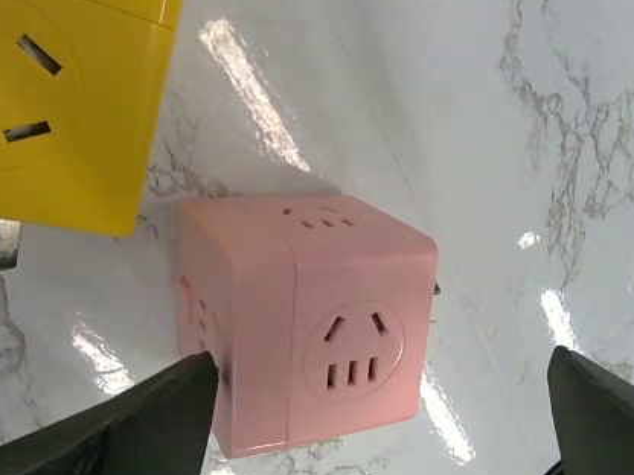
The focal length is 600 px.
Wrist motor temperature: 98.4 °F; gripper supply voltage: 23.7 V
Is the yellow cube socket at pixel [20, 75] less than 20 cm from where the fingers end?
yes
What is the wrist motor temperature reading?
The wrist motor temperature is 98.4 °F.
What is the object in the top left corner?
A yellow power socket, partly in view.
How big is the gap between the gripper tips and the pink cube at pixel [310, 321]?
approx. 2 cm
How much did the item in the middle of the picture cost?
Can't tell from the photo.
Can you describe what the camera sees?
A pink cube with socket openings on several faces sits on a white, marble-patterned surface. Part of a yellow object with dark slots shows at the upper left, and dark gripper fingers reach in from the lower left and right edges. Bright light reflects off the glossy surface.
